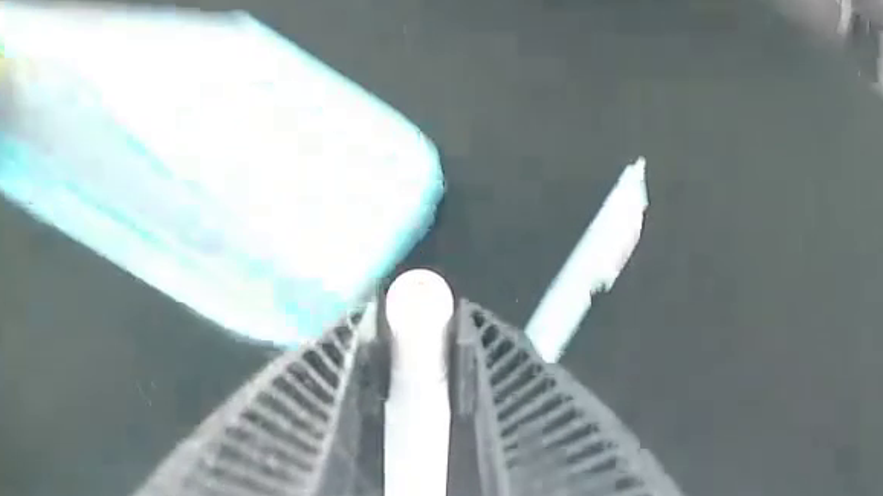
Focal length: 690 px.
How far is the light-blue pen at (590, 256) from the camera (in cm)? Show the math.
Real size ~ 2.7 cm
Edges: (574, 246), (618, 274)
Size in pixels = sqrt((618 - 574)**2 + (274 - 246)**2) = 52 px
Depth = focal length * real size / size in pixels = 690 * 2.7 / 52 = 35.8 cm
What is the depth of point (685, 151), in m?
0.394
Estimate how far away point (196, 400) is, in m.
0.308
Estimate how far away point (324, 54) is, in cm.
38.1
